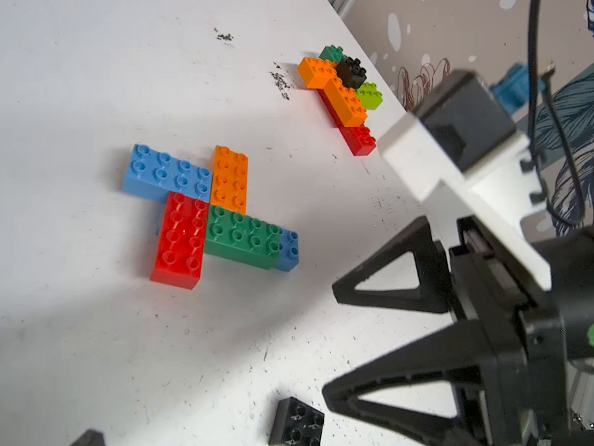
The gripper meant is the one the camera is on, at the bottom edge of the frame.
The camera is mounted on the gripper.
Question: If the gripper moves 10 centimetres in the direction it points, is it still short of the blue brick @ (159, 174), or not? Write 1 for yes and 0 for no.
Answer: 1

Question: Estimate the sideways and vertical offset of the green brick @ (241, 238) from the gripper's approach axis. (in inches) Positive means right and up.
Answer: [-0.9, -1.1]

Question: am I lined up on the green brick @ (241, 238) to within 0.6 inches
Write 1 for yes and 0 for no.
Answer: 0

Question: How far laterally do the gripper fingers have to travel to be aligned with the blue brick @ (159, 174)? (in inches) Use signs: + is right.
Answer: -3.4

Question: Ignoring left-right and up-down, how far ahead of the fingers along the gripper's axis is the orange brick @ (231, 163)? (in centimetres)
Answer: 24.3

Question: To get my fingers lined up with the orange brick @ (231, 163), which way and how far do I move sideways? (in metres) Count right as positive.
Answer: -0.036

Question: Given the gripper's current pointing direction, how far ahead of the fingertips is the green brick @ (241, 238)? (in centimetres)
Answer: 18.5

